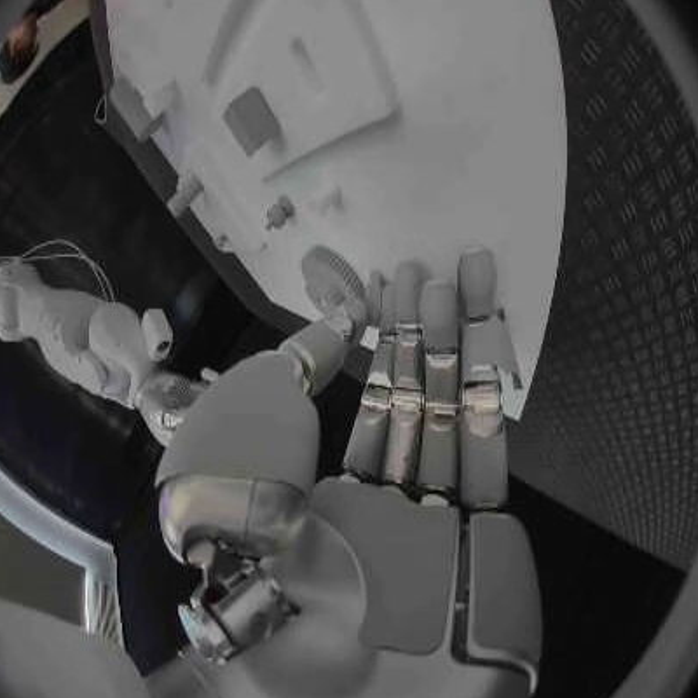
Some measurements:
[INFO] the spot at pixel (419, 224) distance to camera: 98 mm.
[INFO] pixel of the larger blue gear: Larger blue gear not found.
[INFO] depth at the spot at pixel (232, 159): 143 mm.
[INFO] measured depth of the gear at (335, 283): 163 mm.
